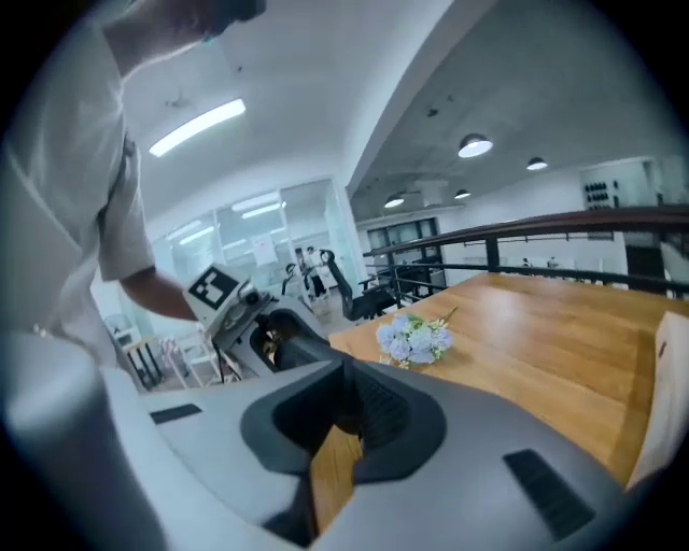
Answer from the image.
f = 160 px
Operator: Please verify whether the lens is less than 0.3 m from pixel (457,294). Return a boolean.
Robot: False
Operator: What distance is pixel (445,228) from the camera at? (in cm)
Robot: 543.8 cm
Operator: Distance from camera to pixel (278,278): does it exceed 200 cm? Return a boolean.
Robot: True
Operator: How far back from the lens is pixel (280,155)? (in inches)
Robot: 83.8 in
